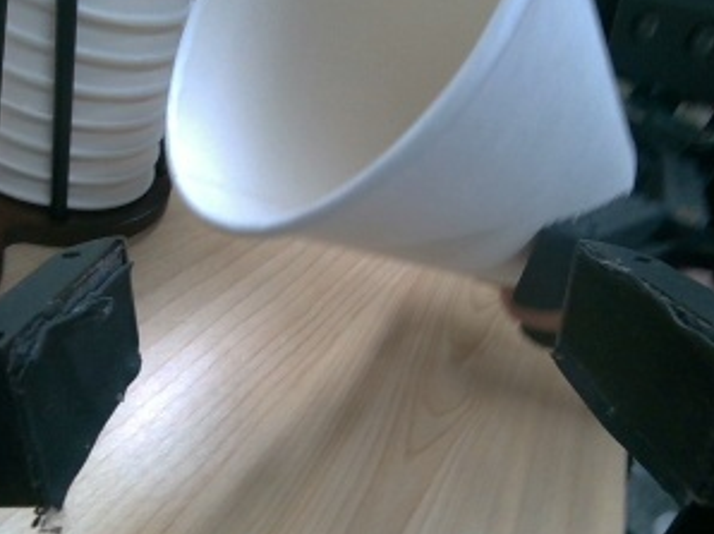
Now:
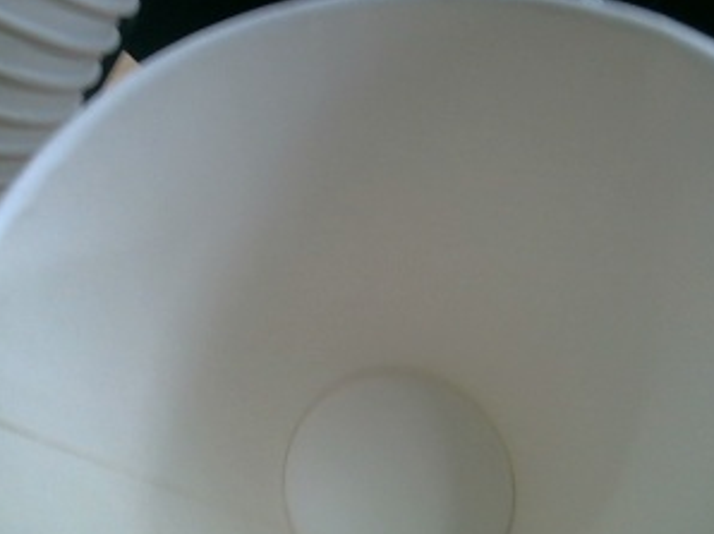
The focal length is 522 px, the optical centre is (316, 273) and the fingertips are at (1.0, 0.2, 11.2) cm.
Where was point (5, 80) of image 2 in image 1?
[125, 28]
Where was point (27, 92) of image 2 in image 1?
[141, 35]
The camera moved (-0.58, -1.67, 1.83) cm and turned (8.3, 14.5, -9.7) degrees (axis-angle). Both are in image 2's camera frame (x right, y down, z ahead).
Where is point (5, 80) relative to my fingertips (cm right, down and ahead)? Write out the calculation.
Match in image 1: (125, 28)
Lens distortion: small
Corrected for the turn = (125, 28) rotated by (-8.3, -14.5, 9.7) degrees = (19, 50)
Shift in y = 50 - 80 = -30 px
Pixels from centre = 50 - 273 = -223 px
Depth = (focal length * move down - pixels from centre * move ahead) / shift = (522 * (-1.67) - (-223) * 1.83) / (-30) = (-871.74 - (-408.09)) / (-30) = -463.65 / (-30) = 15.5 cm
Right of the camera = (x - centre x) * depth / focal length = (5 - 316) * 15.5 / 522 = -9.2 cm
Down from the camera = (y - centre y) * depth / focal length = (80 - 273) * 15.5 / 522 = -5.7 cm
Offset = (right, down, depth) - fingertips = (-9.2, -5.7, 15.5) - (1.0, 0.2, 11.2) = (-10.2, -5.9, 4.3) cm
Is that point where the fingertips would close? no
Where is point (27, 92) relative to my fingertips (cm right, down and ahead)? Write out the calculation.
Match in image 1: (141, 35)
Lens distortion: small
Corrected for the turn = (141, 35) rotated by (-8.3, -14.5, 9.7) degrees = (35, 62)
Shift in y = 62 - 92 = -30 px
Pixels from centre = 62 - 273 = -211 px
Depth = (focal length * move down - pixels from centre * move ahead) / shift = (522 * (-1.67) - (-211) * 1.83) / (-30) = (-871.74 - (-386.13)) / (-30) = -485.61 / (-30) = 16.2 cm
Right of the camera ~ -9.1 cm
Down from the camera ~ -5.7 cm
Offset = (right, down, depth) - fingertips = (-9.1, -5.7, 16.2) - (1.0, 0.2, 11.2) = (-10.1, -5.9, 5.0) cm
Is that point where the fingertips would close? no
